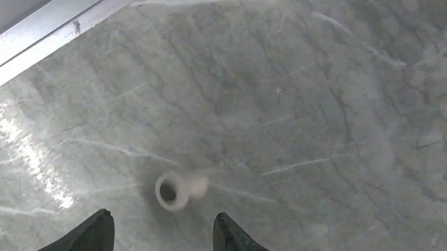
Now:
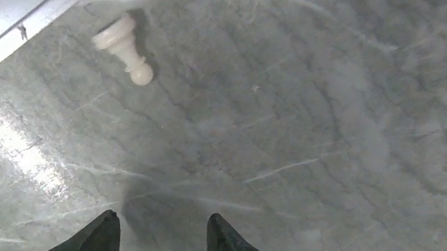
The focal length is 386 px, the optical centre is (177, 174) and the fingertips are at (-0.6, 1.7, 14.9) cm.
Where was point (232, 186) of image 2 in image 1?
[250, 177]
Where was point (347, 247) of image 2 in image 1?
[351, 244]
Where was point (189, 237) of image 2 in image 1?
[207, 221]
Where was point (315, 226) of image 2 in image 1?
[323, 221]
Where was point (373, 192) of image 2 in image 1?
[378, 194]
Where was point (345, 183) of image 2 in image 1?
[352, 183]
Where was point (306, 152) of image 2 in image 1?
[319, 152]
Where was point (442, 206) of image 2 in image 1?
[441, 212]
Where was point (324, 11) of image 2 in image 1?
[343, 27]
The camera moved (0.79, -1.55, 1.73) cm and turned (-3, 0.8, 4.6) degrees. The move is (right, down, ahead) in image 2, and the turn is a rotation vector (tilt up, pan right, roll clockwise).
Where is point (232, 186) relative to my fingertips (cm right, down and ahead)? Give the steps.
In image 1: (250, 177)
Lens distortion: small
Without the rotation = (250, 177) rotated by (3, -0.8, -4.6) degrees = (244, 151)
Shift in y = 151 − 186 = -35 px
Pixels from centre = 151 − 174 = -23 px
Depth = (focal length × move down − pixels from centre × move ahead) / shift = (386 × (-1.55) − (-23) × 1.73) / (-35) = (-598.3 − (-39.79)) / (-35) = -558.51 / (-35) = 16.0 cm
Right of the camera = (x − centre x) × depth / focal length = (232 − 177) × 16.0 / 386 = 2.3 cm
Down from the camera = (y − centre y) × depth / focal length = (186 − 174) × 16.0 / 386 = 0.5 cm
From the fingertips = (right, down, depth) − fingertips = (2.3, 0.5, 16.0) − (-0.6, 1.7, 14.9) = (2.9, -1.2, 1.1) cm
Between the fingers? no
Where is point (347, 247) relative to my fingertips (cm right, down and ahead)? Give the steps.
In image 1: (351, 244)
Lens distortion: small
Without the rotation = (351, 244) rotated by (3, -0.8, -4.6) degrees = (348, 209)
Shift in y = 209 − 247 = -38 px
Pixels from centre = 209 − 174 = 35 px
Depth = (focal length × move down − pixels from centre × move ahead) / shift = (386 × (-1.55) − 35 × 1.73) / (-38) = (-598.3 − 60.55) / (-38) = -658.85 / (-38) = 17.3 cm
Right of the camera = (x − centre x) × depth / focal length = (347 − 177) × 17.3 / 386 = 7.6 cm
Down from the camera = (y − centre y) × depth / focal length = (247 − 174) × 17.3 / 386 = 3.3 cm
From the fingertips = (right, down, depth) − fingertips = (7.6, 3.3, 17.3) − (-0.6, 1.7, 14.9) = (8.2, 1.6, 2.4) cm
Between the fingers? no
